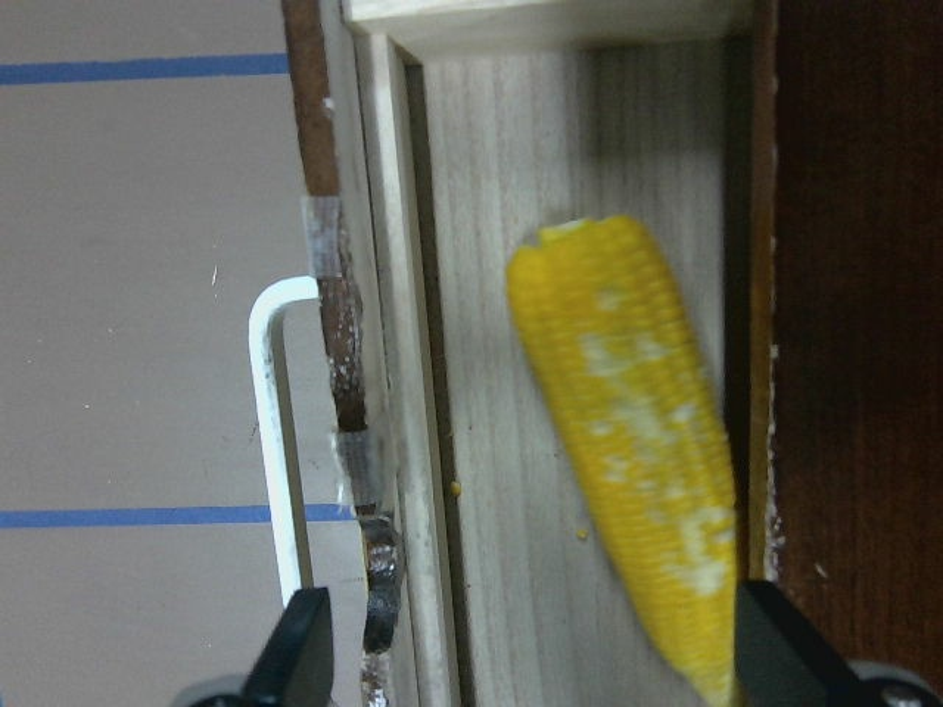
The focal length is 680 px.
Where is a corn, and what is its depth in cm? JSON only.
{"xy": [634, 441], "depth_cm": 20.8}
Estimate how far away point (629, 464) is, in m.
0.21
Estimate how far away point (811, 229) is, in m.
0.15
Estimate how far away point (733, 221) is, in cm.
22.4
